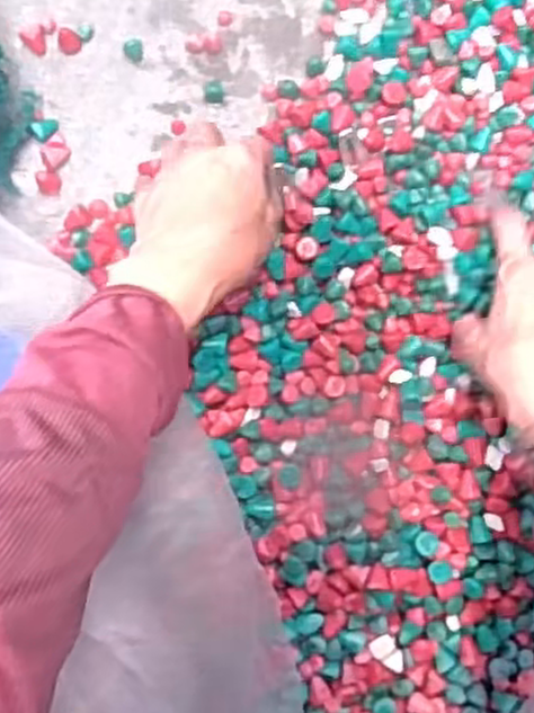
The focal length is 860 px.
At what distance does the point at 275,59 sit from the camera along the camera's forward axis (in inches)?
20.93

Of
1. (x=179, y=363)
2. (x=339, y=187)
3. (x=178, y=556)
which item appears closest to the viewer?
(x=179, y=363)

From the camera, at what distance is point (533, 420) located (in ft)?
1.294

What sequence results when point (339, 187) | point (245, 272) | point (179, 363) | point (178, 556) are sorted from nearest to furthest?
point (179, 363), point (245, 272), point (178, 556), point (339, 187)

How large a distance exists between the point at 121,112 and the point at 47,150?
5.0 centimetres

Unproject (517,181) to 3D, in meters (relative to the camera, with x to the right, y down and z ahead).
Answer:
(0.153, -0.106, 0.516)

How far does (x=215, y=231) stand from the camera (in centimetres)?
41.1

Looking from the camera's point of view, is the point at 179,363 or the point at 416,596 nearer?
the point at 179,363

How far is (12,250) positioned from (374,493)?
0.238m

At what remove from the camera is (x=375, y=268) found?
515 mm

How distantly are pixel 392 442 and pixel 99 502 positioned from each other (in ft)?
0.670

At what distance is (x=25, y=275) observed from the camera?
0.470 meters

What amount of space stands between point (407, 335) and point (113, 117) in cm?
22.4

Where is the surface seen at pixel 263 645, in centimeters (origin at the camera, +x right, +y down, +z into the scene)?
(-0.2, 15.8, 47.6)

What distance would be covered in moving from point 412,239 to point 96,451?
0.255 meters

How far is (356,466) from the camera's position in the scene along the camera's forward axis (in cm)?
49.1

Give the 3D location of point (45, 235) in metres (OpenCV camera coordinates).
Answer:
(-0.134, -0.073, 0.532)

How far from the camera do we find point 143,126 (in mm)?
533

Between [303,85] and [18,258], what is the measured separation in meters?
0.200

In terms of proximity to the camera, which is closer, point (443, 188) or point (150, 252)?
point (150, 252)

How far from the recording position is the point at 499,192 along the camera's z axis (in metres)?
0.523

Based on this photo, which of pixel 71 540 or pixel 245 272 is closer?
pixel 71 540

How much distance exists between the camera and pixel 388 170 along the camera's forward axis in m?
0.521
